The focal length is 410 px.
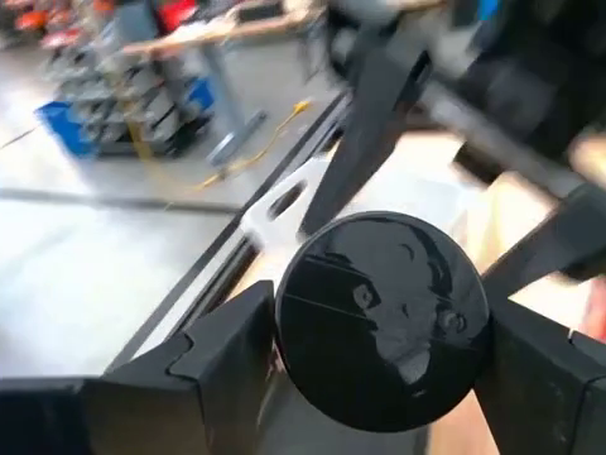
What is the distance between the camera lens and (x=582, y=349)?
64 mm

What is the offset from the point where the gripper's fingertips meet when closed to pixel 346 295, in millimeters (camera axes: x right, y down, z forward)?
(-8, -6, -25)

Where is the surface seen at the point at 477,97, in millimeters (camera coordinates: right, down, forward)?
(70, -52, 159)

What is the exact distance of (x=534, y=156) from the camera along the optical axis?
0.155 meters

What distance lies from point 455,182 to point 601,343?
32.3 centimetres

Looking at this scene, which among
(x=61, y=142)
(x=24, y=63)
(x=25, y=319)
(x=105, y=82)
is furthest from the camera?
(x=24, y=63)

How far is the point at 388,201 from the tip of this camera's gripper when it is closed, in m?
0.346

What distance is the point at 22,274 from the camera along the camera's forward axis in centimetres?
227.9

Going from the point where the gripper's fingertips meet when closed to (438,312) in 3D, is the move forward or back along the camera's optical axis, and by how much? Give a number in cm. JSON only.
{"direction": "back", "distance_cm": 2.7}

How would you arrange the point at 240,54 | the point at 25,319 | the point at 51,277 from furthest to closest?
1. the point at 240,54
2. the point at 51,277
3. the point at 25,319

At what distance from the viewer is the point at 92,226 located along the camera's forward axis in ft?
8.206

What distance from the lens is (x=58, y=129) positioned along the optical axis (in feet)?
11.011

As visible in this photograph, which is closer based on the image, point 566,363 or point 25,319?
point 566,363

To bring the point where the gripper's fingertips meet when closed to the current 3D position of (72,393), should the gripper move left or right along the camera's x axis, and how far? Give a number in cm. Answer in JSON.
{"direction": "left", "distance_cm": 3.7}

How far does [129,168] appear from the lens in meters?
3.042

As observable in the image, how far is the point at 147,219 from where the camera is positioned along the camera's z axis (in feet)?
7.931

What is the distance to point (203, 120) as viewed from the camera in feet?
10.518

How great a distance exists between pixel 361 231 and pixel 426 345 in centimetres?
2.7

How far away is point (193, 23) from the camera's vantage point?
233.0cm

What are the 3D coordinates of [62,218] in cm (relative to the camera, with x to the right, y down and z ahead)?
(-153.6, -6.0, 270.6)

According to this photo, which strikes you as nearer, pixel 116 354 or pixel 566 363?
pixel 566 363

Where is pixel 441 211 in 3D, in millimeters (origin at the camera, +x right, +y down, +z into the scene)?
(136, -15, 394)

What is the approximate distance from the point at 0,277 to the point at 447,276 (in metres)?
2.813

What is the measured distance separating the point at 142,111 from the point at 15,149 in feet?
6.953

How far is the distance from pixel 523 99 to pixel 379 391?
0.416 ft

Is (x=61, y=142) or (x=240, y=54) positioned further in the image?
(x=240, y=54)

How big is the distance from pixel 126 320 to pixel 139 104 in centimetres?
156.4
